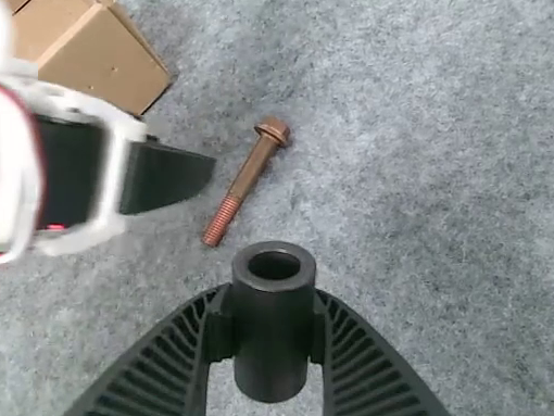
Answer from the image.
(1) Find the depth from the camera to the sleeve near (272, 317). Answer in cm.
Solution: 11 cm.
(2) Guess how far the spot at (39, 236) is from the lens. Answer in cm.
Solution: The depth is 15 cm.
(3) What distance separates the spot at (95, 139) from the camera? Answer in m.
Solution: That's 0.16 m.
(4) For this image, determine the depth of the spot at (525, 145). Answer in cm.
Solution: About 22 cm.
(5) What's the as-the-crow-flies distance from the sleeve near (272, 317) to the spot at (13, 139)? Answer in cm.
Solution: I'd say 8 cm.
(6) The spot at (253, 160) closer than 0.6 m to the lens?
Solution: Yes
